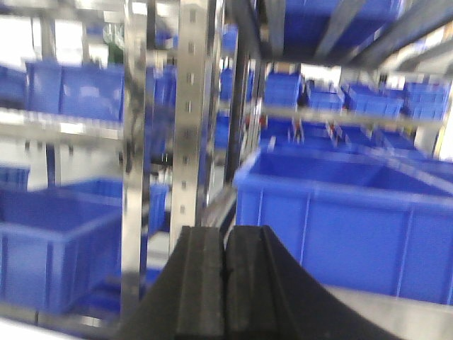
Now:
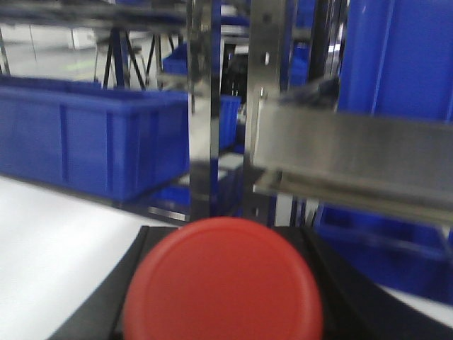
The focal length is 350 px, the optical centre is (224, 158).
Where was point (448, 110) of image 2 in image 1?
hidden
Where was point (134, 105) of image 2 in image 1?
[72, 236]
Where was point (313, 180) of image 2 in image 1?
hidden
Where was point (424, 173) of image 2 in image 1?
hidden
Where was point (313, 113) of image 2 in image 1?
hidden
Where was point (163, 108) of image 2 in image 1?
[98, 228]
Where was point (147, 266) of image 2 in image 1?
out of view
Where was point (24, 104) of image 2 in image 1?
out of view
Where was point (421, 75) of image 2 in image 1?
hidden
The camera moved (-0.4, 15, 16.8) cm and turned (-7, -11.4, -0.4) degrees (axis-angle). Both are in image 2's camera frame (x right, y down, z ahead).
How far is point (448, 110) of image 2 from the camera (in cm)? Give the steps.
Same point in image 1: hidden, so can't triangulate
Estimated depth: about 33.2 cm
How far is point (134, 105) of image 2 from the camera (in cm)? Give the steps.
Same point in image 1: (72, 236)
Lens distortion: small
Corrected for the turn = (72, 236) rotated by (7, 11.4, 0.4) degrees = (151, 188)
Disparity in y = 188 - 105 = 83 px
Pixels from centre = 188 - 158 = 30 px
Depth = (focal length * move down - pixels from centre * move ahead) / disparity = (350 * 15 - 30 * 16.8) / 83 = (5250 - 504) / 83 = 4746 / 83 = 57.2 cm
